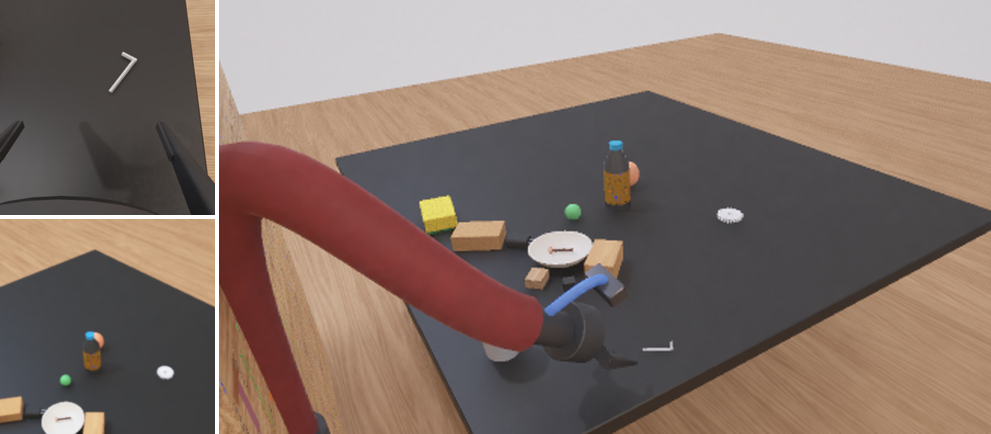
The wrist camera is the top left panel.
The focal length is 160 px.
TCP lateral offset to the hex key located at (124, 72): 3.3 cm right
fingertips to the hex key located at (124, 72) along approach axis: 7.1 cm
